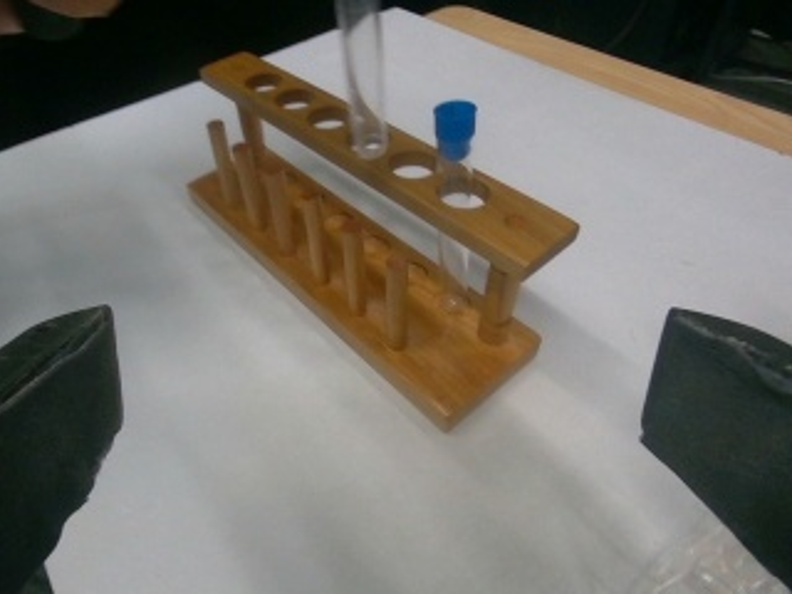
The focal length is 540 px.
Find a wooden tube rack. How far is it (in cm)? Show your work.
Pixel: (444, 352)
Edges: (317, 311), (407, 137)
Span in the image = sqrt((407 - 317)**2 + (311 - 137)**2) = 196 px
True span ~ 9.9 cm
Depth = focal length * true span / span in the image = 540 * 9.9 / 196 = 27.3 cm
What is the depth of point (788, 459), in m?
0.064
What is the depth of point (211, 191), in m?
0.362
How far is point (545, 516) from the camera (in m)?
0.219
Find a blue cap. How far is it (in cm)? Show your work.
Pixel: (456, 112)
Edges: (455, 100), (455, 159)
Span in the image = 159 - 100 = 59 px
True span ~ 2.2 cm
Depth = focal length * true span / span in the image = 540 * 2.2 / 59 = 20.1 cm
